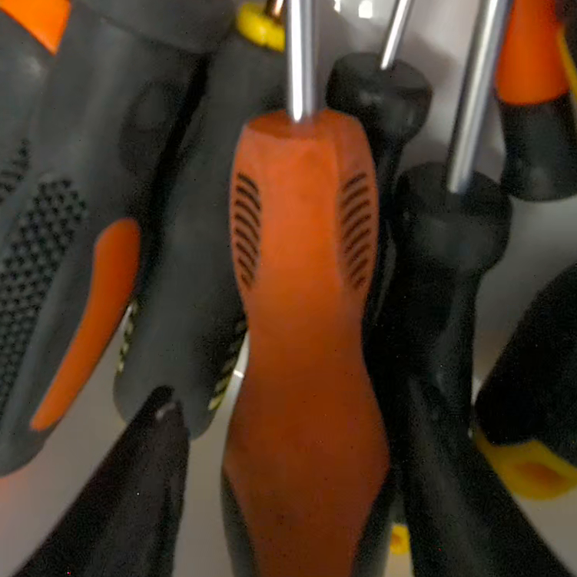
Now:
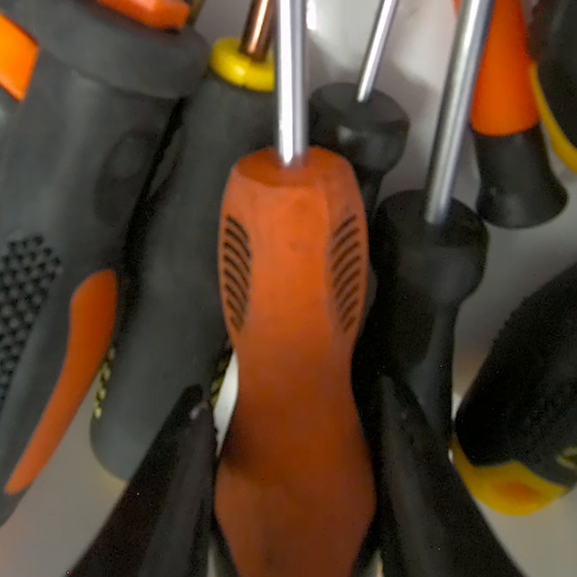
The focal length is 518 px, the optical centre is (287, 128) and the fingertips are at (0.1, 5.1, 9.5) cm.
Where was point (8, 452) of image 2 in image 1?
[33, 386]
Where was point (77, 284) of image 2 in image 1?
[102, 229]
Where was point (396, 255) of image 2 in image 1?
[414, 224]
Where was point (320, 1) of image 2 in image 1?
out of view
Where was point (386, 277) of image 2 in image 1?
[405, 247]
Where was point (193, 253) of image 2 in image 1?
[211, 209]
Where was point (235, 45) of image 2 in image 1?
[260, 8]
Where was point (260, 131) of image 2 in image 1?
[277, 89]
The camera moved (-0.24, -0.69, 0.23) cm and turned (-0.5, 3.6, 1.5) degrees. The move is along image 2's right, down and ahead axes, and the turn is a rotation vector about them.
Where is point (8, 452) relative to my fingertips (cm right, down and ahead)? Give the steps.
In image 1: (33, 386)
Lens distortion: small
Without the rotation = (33, 386) rotated by (0.5, -3.6, -1.5) degrees = (0, 396)
Parallax in y = 396 - 452 = -56 px
Pixels from centre = 396 - 128 = 268 px
Depth = (focal length * move down - pixels from centre * move ahead) / parallax = (518 * (-0.69) - 268 * 0.23) / (-56) = (-357.42 - 61.64) / (-56) = -419.06 / (-56) = 7.5 cm
Right of the camera ~ -4.1 cm
Down from the camera ~ 4.4 cm
Offset = (right, down, depth) - fingertips = (-4.1, 4.4, 7.5) - (0.1, 5.1, 9.5) = (-4.2, -0.7, -2.0) cm
Would the fingertips close on that exact spot? maybe
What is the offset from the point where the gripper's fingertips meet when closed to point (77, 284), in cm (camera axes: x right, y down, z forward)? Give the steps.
In image 1: (102, 229)
Lens distortion: small
Without the rotation = (102, 229) rotated by (0.5, -3.6, -1.5) degrees = (68, 232)
Parallax in y = 232 - 284 = -52 px
Pixels from centre = 232 - 128 = 104 px
Depth = (focal length * move down - pixels from centre * move ahead) / parallax = (518 * (-0.69) - 104 * 0.23) / (-52) = (-357.42 - 23.92) / (-52) = -381.34 / (-52) = 7.3 cm
Right of the camera = (x - centre x) * depth / focal length = (77 - 287) * 7.3 / 518 = -3.0 cm
Down from the camera = (y - centre y) * depth / focal length = (284 - 128) * 7.3 / 518 = 2.2 cm
Offset = (right, down, depth) - fingertips = (-3.0, 2.2, 7.3) - (0.1, 5.1, 9.5) = (-3.1, -2.9, -2.2) cm
Would the fingertips close on that exact spot? no
